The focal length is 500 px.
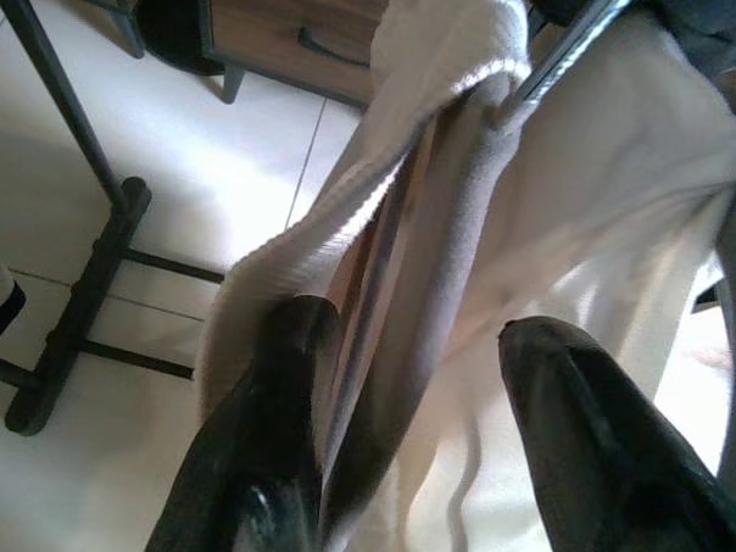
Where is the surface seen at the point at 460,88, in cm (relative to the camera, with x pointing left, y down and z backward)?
(-1.4, -2.8, -7.4)

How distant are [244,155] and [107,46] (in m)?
0.331

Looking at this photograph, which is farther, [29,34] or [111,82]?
[111,82]

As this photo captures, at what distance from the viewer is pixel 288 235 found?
0.271ft

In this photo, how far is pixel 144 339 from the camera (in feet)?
2.689

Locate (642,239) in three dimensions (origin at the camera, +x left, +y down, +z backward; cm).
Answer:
(-8.7, -1.2, -15.5)

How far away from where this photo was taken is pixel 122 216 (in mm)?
843

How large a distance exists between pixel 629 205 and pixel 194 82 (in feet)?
3.188

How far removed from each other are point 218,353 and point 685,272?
0.142 metres

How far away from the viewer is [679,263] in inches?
6.04

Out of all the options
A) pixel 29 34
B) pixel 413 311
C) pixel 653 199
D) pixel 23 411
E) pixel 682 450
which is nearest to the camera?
pixel 682 450

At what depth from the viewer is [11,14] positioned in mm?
467

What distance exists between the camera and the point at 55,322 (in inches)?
31.44

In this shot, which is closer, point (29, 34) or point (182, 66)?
point (29, 34)

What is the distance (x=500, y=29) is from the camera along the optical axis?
0.245 ft

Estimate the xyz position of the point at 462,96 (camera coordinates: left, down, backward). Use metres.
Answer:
(-0.015, -0.028, -0.077)

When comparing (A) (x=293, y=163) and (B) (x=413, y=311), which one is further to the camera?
(A) (x=293, y=163)

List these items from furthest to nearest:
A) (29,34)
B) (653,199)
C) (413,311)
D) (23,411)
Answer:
(23,411)
(29,34)
(653,199)
(413,311)

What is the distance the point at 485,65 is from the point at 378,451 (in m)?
0.071

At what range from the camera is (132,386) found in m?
0.795

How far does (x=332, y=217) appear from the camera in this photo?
0.081m

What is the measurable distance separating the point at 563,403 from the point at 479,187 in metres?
0.036
